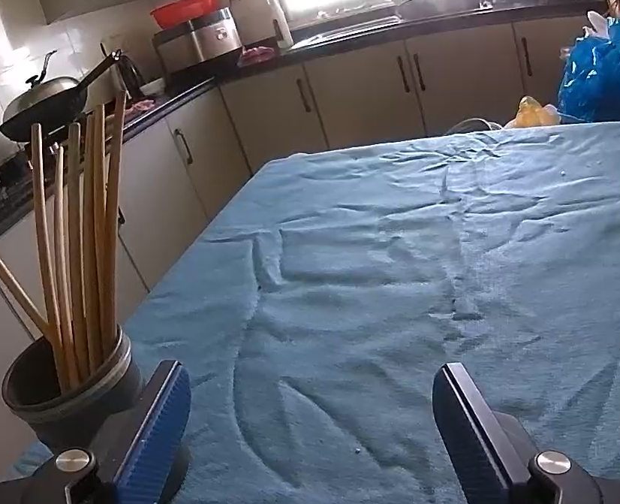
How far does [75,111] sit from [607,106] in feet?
4.584

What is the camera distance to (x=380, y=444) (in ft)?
0.807

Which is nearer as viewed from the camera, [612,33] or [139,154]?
[612,33]

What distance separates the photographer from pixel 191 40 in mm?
1554

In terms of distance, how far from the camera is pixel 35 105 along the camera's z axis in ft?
3.724

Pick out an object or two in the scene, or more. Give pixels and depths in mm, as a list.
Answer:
- chopsticks (86, 247): 237 mm
- holder (71, 395): 196 mm
- cloth (507, 294): 319 mm

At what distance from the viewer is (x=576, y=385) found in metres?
0.233

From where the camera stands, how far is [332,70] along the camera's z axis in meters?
1.518

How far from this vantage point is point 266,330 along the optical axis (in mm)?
362

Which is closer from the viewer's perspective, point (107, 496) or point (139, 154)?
point (107, 496)

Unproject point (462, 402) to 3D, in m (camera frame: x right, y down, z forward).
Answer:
(0.035, 0.035, 0.099)

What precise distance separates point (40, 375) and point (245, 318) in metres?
0.184

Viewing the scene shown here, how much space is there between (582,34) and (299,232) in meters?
1.288

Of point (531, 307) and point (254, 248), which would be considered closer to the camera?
point (531, 307)

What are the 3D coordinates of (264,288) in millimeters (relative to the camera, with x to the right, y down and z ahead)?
(-41, 33, 418)

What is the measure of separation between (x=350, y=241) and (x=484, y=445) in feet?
1.193

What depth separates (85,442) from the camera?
0.204 m

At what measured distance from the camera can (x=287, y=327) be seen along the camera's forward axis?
35.9cm
